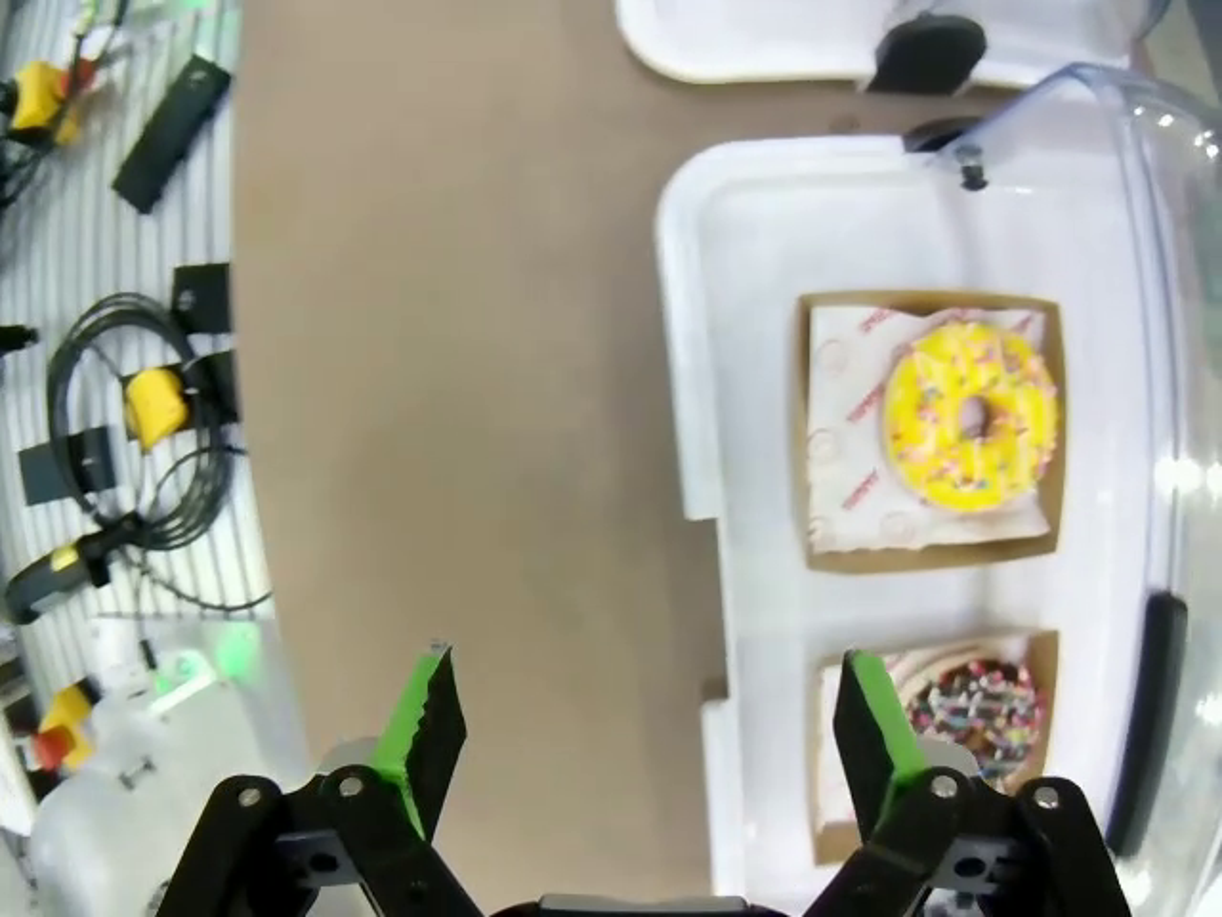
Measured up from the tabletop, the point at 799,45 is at 2.0cm.
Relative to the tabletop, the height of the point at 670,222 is 2.8cm.
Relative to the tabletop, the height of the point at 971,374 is 3.5cm.
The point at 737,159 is 2.6cm above the tabletop.
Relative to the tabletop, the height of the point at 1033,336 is 2.4cm.
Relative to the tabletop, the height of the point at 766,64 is 2.6cm.
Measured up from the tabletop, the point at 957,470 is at 3.5cm.
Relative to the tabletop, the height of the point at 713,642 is 0.0cm.
